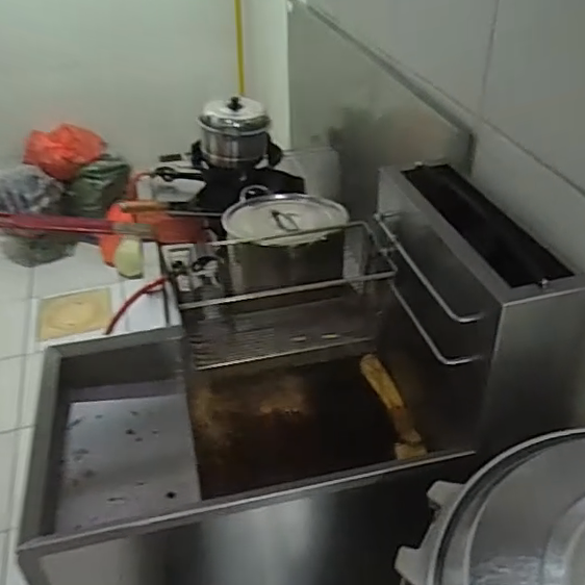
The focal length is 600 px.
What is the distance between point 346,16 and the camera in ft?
6.71

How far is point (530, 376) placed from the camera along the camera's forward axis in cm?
93.2

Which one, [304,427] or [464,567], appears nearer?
[464,567]

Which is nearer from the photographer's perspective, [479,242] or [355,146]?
[479,242]

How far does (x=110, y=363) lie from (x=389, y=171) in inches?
23.65

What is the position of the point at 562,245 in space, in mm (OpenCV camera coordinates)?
(379, -66, 846)

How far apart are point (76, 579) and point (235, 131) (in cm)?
135.8

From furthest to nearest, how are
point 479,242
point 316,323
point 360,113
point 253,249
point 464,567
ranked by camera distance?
point 360,113 → point 253,249 → point 316,323 → point 479,242 → point 464,567

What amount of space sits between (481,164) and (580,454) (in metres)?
0.49

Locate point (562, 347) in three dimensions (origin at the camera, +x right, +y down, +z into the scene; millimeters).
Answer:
(395, 80, 882)

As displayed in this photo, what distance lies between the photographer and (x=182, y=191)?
2251 mm

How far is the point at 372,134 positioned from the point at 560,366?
1335 millimetres

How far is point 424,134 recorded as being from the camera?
195.7 cm

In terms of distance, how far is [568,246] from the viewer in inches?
32.90

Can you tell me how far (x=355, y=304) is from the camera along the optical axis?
1.05m

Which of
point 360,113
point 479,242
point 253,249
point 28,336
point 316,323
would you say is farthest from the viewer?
point 28,336

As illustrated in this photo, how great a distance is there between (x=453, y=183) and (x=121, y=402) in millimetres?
657

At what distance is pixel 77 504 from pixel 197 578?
1.500 feet

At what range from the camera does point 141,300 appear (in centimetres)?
161.5

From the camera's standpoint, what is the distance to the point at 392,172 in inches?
40.29

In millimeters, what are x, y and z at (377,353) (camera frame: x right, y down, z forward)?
(172, 124, 1224)

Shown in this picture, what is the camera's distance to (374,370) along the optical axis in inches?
46.66

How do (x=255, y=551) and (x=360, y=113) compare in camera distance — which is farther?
(x=360, y=113)
